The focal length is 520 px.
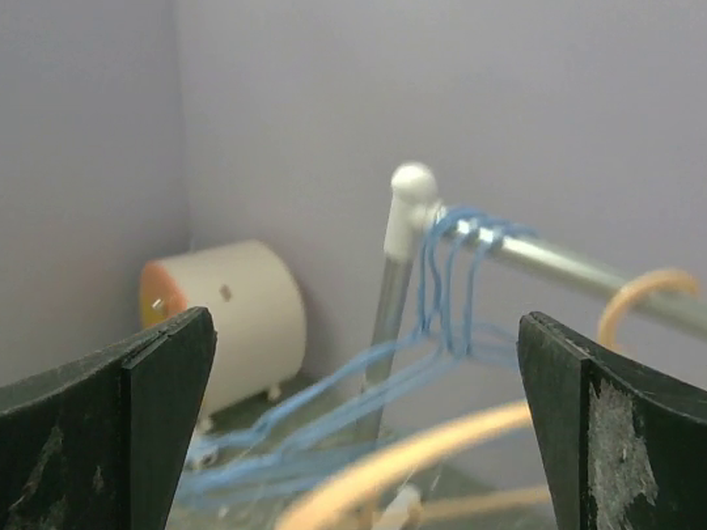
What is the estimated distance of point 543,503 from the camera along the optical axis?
75.3 cm

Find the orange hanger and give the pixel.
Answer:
(402, 463)

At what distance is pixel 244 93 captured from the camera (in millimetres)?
771

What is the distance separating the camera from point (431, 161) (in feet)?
2.126

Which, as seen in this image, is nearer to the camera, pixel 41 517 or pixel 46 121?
pixel 41 517

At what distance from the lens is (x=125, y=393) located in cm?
10.2

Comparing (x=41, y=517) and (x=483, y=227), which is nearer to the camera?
(x=41, y=517)

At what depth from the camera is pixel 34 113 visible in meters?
0.662

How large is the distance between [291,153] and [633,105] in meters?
0.461

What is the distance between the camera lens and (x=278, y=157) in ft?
2.574

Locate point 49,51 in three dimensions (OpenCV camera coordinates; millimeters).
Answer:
(-374, -263, 648)

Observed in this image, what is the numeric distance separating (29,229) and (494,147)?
620mm

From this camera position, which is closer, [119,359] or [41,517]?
[41,517]

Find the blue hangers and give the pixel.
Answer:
(390, 384)

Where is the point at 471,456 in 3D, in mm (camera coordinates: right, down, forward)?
(186, 299, 798)

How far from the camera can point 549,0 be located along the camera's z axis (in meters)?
0.506

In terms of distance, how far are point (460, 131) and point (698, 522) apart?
0.589 m

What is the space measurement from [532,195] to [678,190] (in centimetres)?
15.2

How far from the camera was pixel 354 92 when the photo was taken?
0.671 meters
